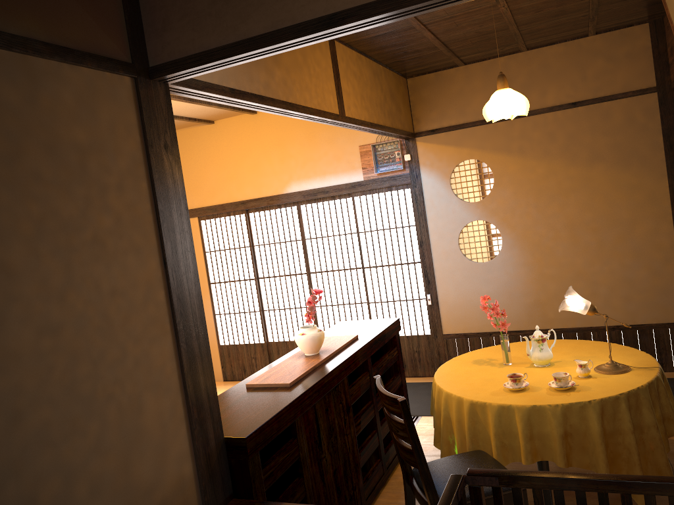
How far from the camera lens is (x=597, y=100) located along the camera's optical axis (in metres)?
5.16

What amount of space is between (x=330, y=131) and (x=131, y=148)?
13.7 feet

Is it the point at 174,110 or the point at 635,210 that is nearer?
the point at 635,210

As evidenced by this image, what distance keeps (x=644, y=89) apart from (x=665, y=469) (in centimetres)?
331

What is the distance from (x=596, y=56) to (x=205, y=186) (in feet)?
14.2

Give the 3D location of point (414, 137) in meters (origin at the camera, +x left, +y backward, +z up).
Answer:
(-0.78, -5.82, 0.98)

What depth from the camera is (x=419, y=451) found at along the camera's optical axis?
263 centimetres

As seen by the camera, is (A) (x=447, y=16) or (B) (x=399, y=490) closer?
(B) (x=399, y=490)

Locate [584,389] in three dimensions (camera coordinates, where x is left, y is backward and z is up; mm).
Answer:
(-1328, -3127, -826)

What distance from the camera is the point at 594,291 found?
533 centimetres

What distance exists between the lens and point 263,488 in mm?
2486

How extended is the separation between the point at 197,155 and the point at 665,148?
484 cm

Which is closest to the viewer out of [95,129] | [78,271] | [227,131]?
[78,271]

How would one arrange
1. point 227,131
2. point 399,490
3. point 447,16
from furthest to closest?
point 227,131 > point 447,16 > point 399,490

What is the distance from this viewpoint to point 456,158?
569cm

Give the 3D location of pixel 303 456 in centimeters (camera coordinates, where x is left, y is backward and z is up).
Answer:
(16, -284, -108)

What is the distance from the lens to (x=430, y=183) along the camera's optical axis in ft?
19.1

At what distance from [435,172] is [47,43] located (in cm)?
438

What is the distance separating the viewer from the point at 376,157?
5.99 metres

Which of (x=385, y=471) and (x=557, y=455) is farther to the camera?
(x=385, y=471)

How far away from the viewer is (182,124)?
6.65 meters

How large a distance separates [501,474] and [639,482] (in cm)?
39

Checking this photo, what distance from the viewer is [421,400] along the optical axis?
17.6 ft
